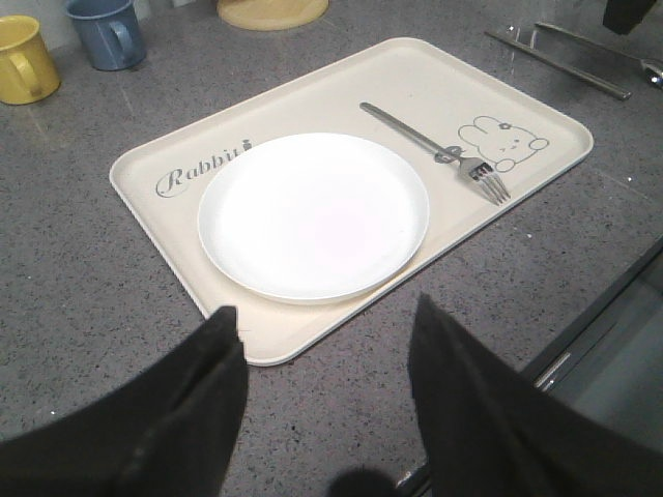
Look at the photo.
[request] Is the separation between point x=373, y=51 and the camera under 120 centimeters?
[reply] Yes
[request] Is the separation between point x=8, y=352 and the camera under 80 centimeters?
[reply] Yes
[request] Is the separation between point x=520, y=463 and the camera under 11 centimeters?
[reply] Yes
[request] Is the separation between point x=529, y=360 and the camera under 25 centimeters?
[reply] No
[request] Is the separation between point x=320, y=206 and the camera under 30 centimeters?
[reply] No
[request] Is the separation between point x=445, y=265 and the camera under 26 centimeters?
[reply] No
